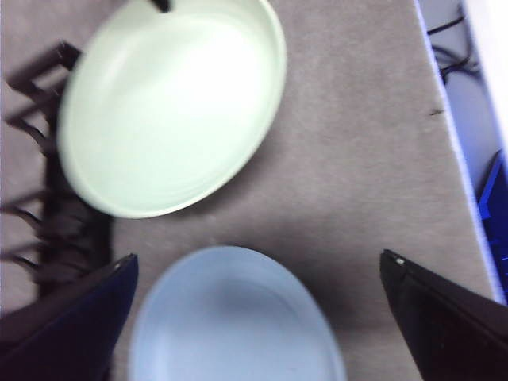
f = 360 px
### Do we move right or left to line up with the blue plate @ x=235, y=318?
left

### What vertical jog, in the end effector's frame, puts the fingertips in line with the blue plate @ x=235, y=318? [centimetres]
14.6 centimetres down

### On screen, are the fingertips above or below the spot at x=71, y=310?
above

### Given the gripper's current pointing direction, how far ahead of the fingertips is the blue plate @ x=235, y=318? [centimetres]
14.4 centimetres

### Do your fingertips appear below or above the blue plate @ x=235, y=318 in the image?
above

